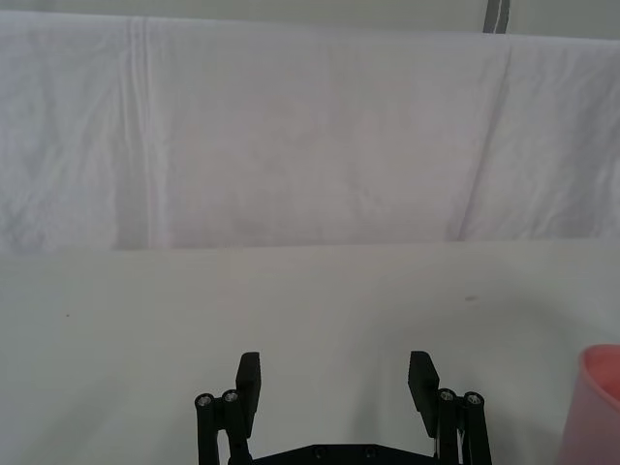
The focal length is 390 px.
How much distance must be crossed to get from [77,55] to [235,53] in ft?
0.634

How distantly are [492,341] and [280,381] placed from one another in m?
0.218

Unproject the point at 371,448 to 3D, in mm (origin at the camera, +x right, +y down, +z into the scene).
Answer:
(19, 71, 125)

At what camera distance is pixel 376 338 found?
0.394 metres

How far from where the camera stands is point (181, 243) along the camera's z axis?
0.605 m

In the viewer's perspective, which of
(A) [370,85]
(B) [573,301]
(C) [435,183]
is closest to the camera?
(B) [573,301]

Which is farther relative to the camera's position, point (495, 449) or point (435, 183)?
point (435, 183)

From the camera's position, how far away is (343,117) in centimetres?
54.5

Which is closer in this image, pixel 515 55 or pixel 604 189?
pixel 515 55

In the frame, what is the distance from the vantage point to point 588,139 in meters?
0.606

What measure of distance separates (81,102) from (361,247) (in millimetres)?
426

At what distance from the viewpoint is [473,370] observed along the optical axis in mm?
354

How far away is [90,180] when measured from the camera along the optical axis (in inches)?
21.38

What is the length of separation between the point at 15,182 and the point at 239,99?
0.338 meters

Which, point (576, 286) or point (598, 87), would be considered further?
point (598, 87)

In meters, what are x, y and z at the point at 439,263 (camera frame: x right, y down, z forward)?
(0.175, 0.042, 0.535)

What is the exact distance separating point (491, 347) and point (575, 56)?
446mm

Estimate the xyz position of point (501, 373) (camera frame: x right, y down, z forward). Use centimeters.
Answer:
(17.3, 13.0, 35.1)

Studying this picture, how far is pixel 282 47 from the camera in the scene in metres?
0.491

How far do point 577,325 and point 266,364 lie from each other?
342mm

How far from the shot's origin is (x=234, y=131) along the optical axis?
0.535 metres

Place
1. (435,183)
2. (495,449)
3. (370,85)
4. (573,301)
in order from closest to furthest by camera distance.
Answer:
(495,449) → (573,301) → (370,85) → (435,183)

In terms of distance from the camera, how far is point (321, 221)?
61.6 cm
